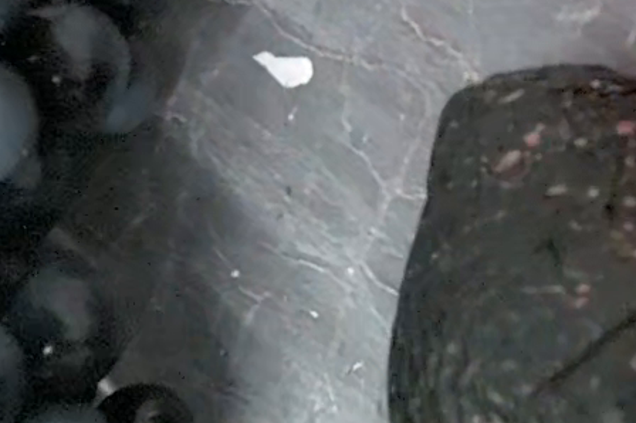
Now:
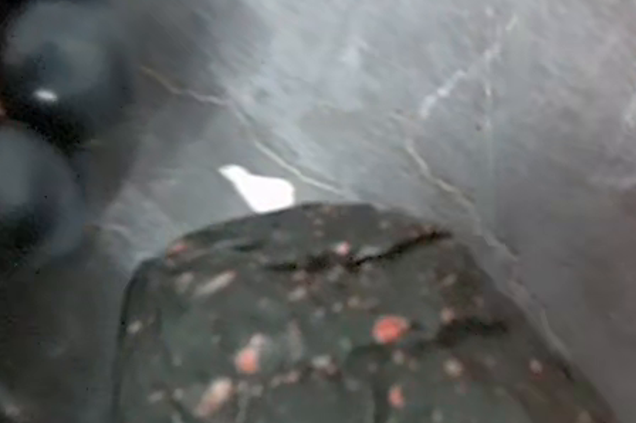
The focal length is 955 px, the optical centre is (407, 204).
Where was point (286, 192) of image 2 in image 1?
[305, 66]
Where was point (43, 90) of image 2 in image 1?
out of view
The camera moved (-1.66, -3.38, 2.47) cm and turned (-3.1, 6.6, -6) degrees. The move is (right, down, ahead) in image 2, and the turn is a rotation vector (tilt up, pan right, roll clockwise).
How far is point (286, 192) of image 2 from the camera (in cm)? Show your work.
Same point in image 1: (305, 66)
Lens distortion: small, but non-square pixels can throw off triangulation
Depth ≈ 14.5 cm
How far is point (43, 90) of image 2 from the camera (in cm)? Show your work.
Same point in image 1: out of view, so can't triangulate
Depth ≈ 11.8 cm
